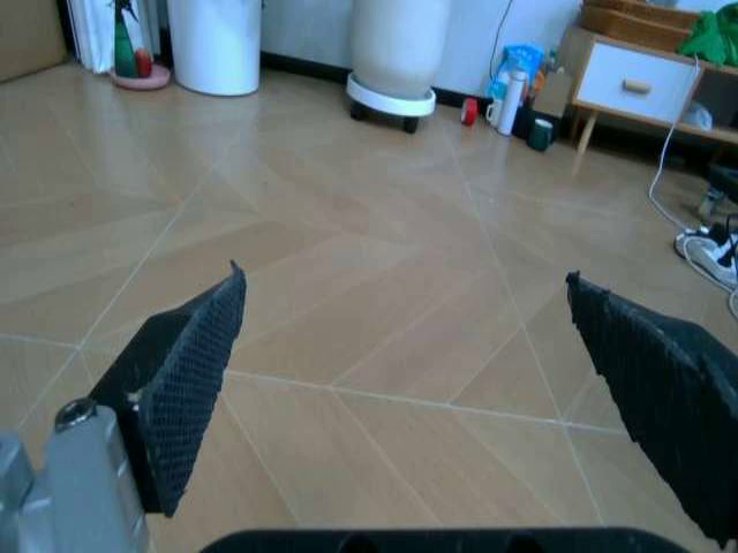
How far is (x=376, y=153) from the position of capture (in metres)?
1.37

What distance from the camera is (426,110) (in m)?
1.58

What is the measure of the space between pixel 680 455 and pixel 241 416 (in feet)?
1.85

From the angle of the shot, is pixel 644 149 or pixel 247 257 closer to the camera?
pixel 247 257

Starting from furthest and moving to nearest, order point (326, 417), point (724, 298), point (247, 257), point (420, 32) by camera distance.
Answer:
point (420, 32) → point (724, 298) → point (247, 257) → point (326, 417)

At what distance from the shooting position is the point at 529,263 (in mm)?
1014

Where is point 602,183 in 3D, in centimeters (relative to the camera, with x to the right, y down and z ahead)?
(99.6, -30.2, 155.9)

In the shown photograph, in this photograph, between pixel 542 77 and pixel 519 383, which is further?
pixel 542 77

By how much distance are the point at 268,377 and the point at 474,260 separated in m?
0.60

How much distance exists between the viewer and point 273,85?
175.6 cm

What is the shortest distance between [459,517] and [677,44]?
1.97 metres

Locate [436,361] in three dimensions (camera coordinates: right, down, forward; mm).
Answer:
(133, 118, 711)

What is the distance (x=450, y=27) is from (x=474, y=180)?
0.87 m

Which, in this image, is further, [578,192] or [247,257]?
[578,192]

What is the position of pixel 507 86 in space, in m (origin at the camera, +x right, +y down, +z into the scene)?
(0.671, -0.684, 1.758)

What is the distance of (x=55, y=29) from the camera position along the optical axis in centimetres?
141.6

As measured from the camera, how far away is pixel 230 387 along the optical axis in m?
0.59

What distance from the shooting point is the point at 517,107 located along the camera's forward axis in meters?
1.77

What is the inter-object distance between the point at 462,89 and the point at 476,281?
135.2 centimetres

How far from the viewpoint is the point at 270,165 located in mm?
1167

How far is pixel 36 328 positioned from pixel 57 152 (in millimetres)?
599

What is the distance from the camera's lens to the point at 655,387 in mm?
88

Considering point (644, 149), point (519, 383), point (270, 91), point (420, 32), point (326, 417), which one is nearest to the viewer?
point (326, 417)
